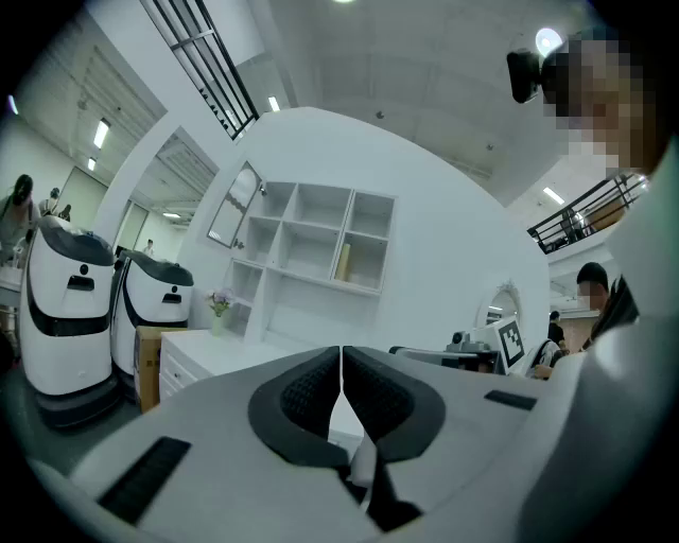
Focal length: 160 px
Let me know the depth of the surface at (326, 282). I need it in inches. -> around 35.0 inches
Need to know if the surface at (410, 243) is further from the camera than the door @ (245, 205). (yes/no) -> yes
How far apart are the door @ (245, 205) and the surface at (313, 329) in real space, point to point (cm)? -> around 99.6 centimeters
